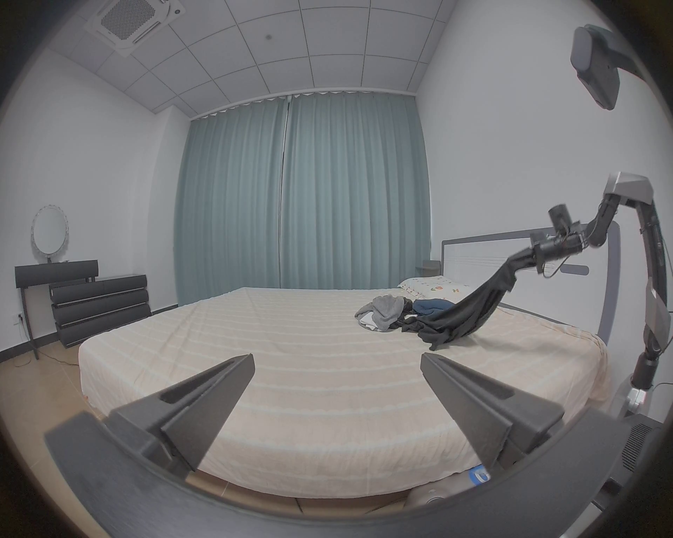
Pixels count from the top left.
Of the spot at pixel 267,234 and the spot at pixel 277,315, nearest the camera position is the spot at pixel 277,315.
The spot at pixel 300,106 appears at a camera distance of 183 cm.
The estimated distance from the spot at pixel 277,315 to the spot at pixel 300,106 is 250 cm.
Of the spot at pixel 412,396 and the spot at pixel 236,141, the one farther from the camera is the spot at pixel 236,141.
